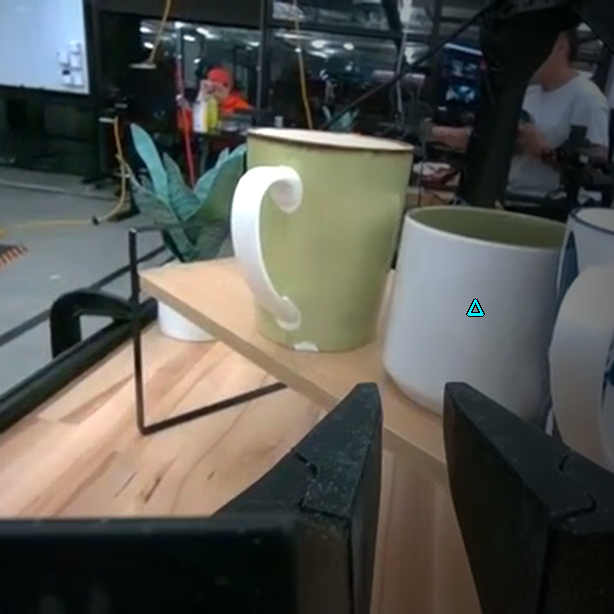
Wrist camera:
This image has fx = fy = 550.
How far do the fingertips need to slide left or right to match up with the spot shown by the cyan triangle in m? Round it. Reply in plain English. For the spot shown by the cyan triangle: 0.04 meters right.
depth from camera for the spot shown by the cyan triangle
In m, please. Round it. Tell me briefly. Looks like 0.24 meters.
